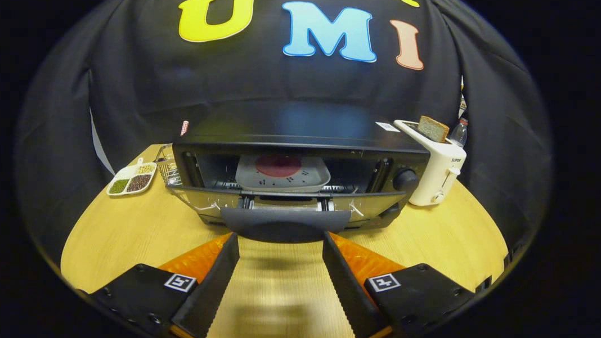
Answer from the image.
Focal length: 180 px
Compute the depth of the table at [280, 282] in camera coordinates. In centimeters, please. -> Its depth is about 20.0 cm.
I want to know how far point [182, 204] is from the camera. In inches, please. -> 11.7 in, roughly.
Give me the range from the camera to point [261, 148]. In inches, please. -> Close to 7.0 in.
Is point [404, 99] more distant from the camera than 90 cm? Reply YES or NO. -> NO.
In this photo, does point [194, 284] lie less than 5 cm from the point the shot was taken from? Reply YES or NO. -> NO.
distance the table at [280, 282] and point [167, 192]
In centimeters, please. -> My estimate is 30.8 cm.
